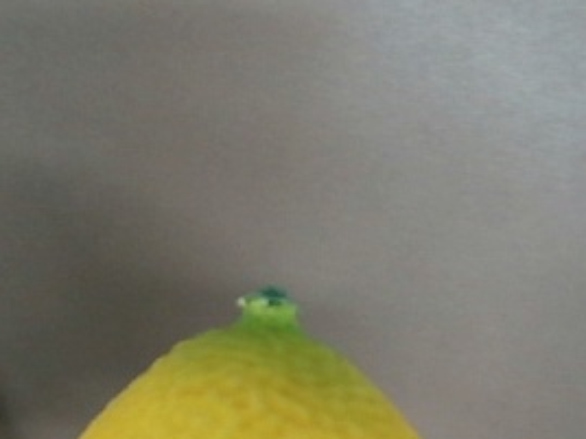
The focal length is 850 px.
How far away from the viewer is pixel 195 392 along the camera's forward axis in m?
0.108

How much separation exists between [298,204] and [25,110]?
9.2 centimetres

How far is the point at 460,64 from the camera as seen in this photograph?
0.882 feet

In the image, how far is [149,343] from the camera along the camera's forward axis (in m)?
0.289

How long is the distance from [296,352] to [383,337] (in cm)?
17.3

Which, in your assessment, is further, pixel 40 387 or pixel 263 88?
pixel 40 387

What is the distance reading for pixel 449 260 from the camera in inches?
11.04

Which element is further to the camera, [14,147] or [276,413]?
[14,147]

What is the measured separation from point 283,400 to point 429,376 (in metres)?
0.191

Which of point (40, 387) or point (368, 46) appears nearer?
point (368, 46)

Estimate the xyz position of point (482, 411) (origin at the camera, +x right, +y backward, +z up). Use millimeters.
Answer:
(66, -290, -67)

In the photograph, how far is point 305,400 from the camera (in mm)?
107

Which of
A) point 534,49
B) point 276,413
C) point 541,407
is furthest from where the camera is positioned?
point 541,407

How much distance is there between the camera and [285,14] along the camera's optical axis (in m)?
0.268

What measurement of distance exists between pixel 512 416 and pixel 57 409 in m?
0.160

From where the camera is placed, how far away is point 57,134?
0.908 ft

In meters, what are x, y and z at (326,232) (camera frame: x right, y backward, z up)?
(0.011, -0.280, -0.005)

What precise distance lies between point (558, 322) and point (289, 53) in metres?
0.126

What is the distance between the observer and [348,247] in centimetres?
28.1

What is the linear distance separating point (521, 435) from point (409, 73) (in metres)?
0.131

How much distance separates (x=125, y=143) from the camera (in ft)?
0.907

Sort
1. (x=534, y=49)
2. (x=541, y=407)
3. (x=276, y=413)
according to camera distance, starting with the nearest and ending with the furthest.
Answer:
(x=276, y=413)
(x=534, y=49)
(x=541, y=407)

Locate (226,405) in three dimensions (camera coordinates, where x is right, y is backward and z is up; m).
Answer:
(-0.008, -0.105, -0.023)
